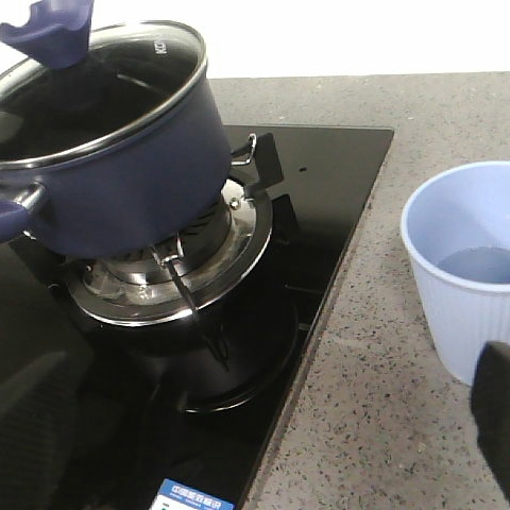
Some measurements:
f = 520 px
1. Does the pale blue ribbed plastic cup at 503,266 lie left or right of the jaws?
That's right.
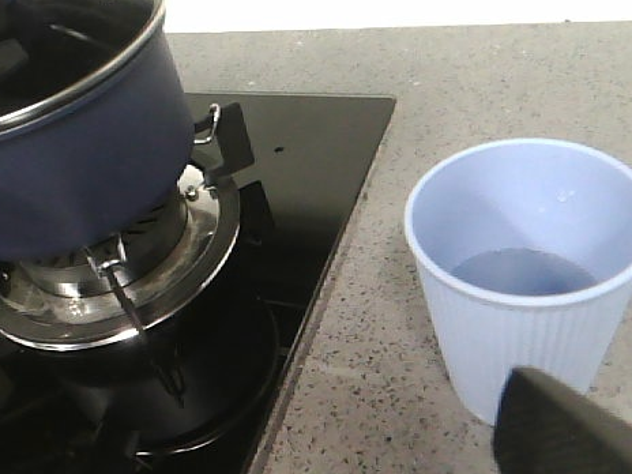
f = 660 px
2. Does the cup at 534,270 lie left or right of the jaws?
That's right.
